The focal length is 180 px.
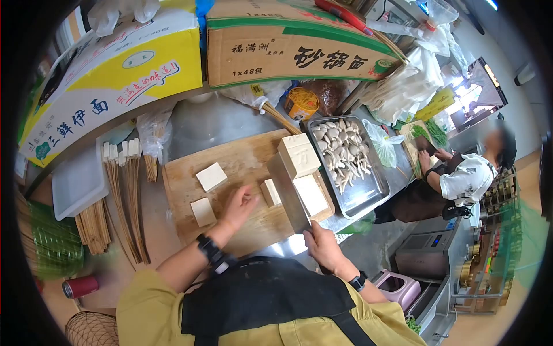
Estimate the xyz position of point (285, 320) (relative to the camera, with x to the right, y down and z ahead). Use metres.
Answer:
(0.002, 0.176, 0.166)

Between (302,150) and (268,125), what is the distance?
192 mm

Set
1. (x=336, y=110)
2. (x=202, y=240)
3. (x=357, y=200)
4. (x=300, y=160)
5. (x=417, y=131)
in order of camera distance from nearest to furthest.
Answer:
1. (x=202, y=240)
2. (x=300, y=160)
3. (x=357, y=200)
4. (x=336, y=110)
5. (x=417, y=131)

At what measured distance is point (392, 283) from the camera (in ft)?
5.034

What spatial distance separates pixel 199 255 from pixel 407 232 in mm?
2498

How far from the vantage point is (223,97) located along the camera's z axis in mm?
602

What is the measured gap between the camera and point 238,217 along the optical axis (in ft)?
1.191

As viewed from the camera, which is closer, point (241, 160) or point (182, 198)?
point (182, 198)

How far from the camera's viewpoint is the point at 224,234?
0.329 meters

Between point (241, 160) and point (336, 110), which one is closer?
point (241, 160)

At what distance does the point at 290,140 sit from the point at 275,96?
0.666 feet

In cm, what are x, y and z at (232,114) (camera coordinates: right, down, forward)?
(-18.5, -22.4, 59.1)

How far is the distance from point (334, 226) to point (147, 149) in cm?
66.2

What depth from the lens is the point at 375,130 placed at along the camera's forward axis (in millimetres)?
739

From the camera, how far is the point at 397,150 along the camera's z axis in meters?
0.832

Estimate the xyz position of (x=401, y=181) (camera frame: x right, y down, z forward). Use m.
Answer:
(0.639, 0.024, 0.806)

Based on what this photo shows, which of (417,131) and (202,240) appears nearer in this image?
(202,240)

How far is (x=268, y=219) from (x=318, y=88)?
0.532 metres

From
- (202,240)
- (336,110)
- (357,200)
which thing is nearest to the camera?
(202,240)

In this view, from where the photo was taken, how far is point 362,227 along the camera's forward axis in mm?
1198

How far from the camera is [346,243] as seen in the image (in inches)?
61.68

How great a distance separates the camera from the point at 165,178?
440 millimetres

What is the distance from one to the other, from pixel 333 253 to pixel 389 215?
109.2cm
